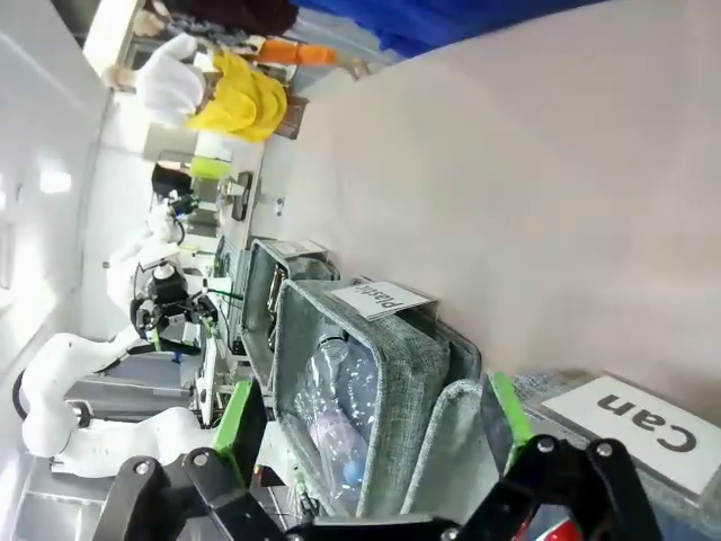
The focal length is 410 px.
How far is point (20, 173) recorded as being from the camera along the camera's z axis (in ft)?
8.014

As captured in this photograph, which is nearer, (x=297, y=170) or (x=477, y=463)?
(x=477, y=463)

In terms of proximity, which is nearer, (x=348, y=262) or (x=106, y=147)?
(x=348, y=262)

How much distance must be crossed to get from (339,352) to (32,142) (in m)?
3.673

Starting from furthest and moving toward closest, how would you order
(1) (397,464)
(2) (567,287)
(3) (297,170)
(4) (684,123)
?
(3) (297,170) → (1) (397,464) → (2) (567,287) → (4) (684,123)

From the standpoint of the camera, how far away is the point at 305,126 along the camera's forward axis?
2.976 feet

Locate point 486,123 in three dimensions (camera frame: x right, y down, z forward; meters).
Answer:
(0.125, -0.156, 0.377)

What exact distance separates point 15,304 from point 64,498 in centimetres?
170.9

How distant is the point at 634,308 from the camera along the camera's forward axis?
0.750 ft

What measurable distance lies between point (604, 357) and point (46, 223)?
4.572 m

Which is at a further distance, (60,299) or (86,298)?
(86,298)

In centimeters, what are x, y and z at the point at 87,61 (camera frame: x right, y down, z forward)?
(-309.8, -245.2, 339.2)

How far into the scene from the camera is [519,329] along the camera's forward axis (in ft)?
1.050

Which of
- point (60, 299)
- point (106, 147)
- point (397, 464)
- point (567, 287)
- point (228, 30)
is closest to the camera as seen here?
point (567, 287)

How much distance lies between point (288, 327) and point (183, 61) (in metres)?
2.116

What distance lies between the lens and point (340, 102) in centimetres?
73.0

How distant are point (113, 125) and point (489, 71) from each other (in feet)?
19.234

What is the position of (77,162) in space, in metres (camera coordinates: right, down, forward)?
(-3.464, -1.409, 3.983)

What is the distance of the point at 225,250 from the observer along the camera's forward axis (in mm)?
2590

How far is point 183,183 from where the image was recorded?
533.4 cm

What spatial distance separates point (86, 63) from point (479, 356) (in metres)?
5.042

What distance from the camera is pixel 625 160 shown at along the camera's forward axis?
23.9 cm

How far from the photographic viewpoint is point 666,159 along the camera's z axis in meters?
0.209
